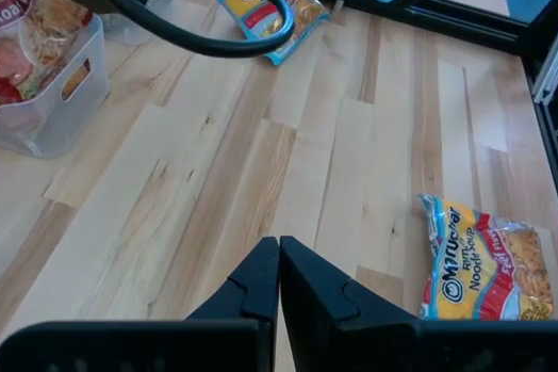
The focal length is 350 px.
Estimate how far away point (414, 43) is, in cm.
54.2
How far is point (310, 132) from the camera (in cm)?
41.0
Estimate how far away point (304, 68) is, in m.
0.472
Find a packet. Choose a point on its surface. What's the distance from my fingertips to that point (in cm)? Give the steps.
Where the fingertips would meet: pixel (276, 251), depth ≈ 11.0 cm
Packet: pixel (489, 279), depth ≈ 30.0 cm
Forward = object depth - fingertip depth = 30.0 - 11.0 = 19.0 cm
Right of the fingertips ≈ 20.5 cm
Down from the fingertips ≈ 5.8 cm
Total distance = sqrt(forward^2 + right^2 + down^2) = sqrt(19.0^2 + 20.5^2 + 5.8^2) = 28.5 cm
